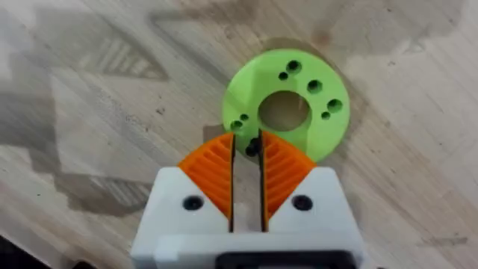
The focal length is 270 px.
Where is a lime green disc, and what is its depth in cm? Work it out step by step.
Location: (289, 70)
Edge pixels: (224, 96), (349, 110)
Size in pixels = √((349 − 224)² + (110 − 96)²) = 126 px
Actual size ≈ 9.2 cm
Distance = focal length × actual size / size in pixels = 270 × 9.2 / 126 = 19.7 cm
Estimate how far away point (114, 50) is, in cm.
20.6
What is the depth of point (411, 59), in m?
0.19
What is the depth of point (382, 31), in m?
0.18
